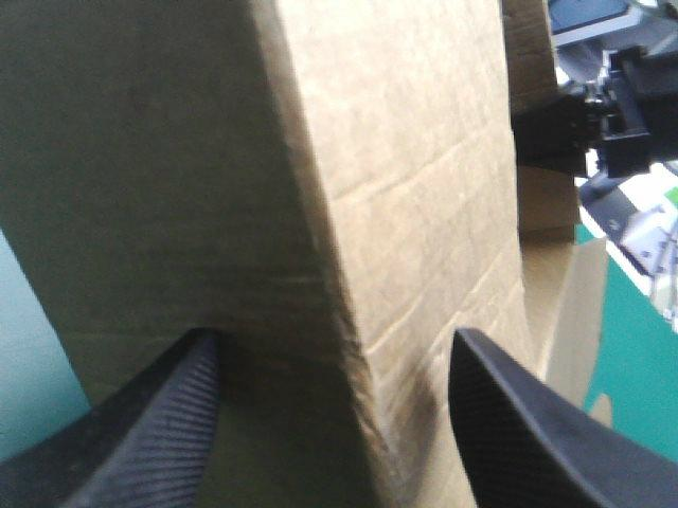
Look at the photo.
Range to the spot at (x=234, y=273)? That's 0.108 metres.
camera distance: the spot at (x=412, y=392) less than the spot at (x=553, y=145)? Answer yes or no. Yes
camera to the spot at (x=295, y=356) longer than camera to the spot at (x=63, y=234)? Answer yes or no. No
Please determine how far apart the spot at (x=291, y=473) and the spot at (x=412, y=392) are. The distance is about 0.033 metres.
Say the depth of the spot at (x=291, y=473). Somewhere near 0.121 metres.
